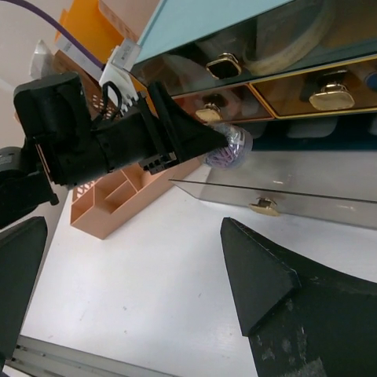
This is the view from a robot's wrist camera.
Prompt: The bag located at (236,148) sideways from the fingers: how far? [millimeters]
Response: 115 millimetres right

Prompt: How far back from the lens is the bag located at (236,148)? [millimeters]
Response: roughly 364 millimetres

